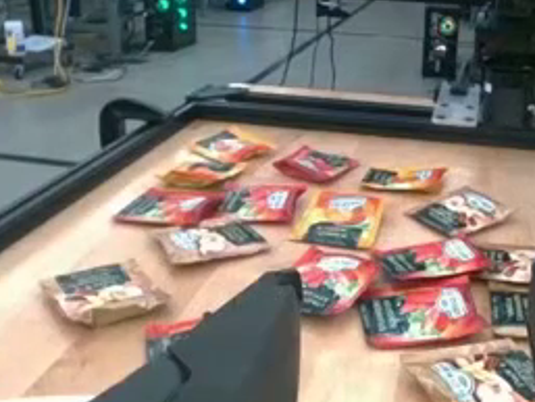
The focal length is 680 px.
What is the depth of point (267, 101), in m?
0.835
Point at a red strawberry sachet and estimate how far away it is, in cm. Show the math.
Pixel: (446, 259)
Edge pixels: (383, 266), (482, 253)
Span in pixels = √((482 - 383)² + (266 - 253)²) = 100 px
Physical span ≈ 7.2 cm
Distance from the camera = focal length · physical span / span in pixels = 680 · 7.2 / 100 = 49.0 cm
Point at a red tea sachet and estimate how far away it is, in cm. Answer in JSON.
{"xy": [338, 273], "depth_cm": 45.6}
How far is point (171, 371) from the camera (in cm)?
7.0
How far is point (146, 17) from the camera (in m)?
4.949
